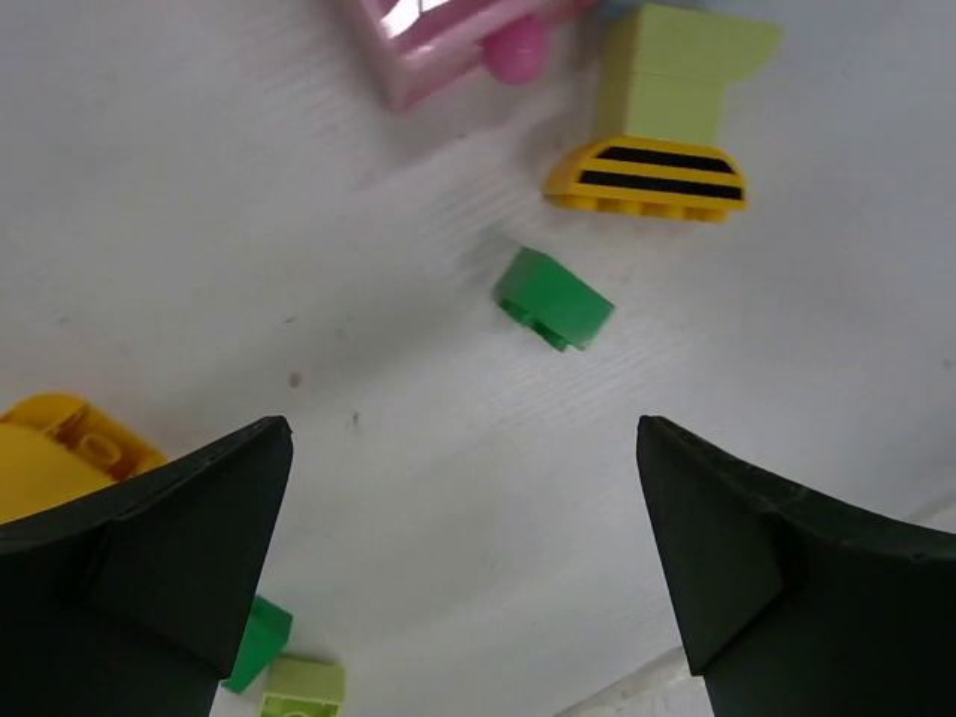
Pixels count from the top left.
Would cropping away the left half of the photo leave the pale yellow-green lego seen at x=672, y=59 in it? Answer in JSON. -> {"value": "yes"}
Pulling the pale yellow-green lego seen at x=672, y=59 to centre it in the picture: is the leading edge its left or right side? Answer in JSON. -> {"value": "left"}
